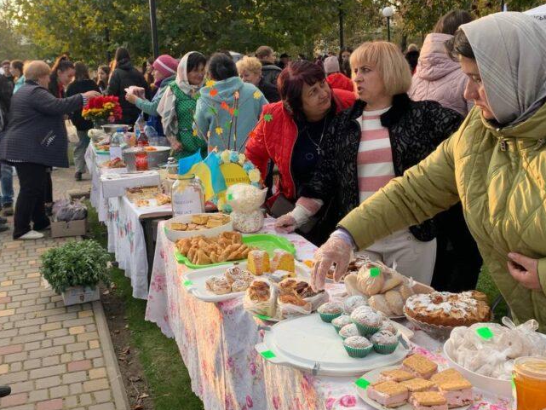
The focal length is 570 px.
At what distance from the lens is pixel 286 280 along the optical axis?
7.58ft

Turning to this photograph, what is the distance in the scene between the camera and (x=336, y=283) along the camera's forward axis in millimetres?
2436

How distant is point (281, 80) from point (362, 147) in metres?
0.73

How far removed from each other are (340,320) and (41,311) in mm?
3741

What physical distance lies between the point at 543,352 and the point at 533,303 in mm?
270

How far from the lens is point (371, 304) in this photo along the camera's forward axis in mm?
2018

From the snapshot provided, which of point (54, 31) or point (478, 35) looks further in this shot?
point (54, 31)

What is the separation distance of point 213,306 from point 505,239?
1.29 metres

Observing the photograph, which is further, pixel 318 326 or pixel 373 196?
pixel 373 196

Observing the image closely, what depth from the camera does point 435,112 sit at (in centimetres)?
295

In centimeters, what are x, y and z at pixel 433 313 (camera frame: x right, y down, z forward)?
(50, 34, 187)

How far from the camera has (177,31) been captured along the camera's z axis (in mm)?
10450

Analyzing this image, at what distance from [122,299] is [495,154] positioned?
3.95m

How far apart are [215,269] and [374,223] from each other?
2.77 feet

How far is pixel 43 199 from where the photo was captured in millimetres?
6833

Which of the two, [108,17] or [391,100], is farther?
[108,17]

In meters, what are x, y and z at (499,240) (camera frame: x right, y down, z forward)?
(0.69, 0.11, 1.83)

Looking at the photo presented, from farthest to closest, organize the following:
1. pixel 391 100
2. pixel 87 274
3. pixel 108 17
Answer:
pixel 108 17 > pixel 87 274 > pixel 391 100

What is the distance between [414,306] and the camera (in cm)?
192

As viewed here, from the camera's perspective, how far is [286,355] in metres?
1.79

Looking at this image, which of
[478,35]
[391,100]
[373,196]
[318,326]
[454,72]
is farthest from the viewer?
[454,72]

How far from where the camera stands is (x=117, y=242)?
5523mm

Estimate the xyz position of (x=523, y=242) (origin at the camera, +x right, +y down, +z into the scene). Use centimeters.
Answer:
(73, 11, 175)
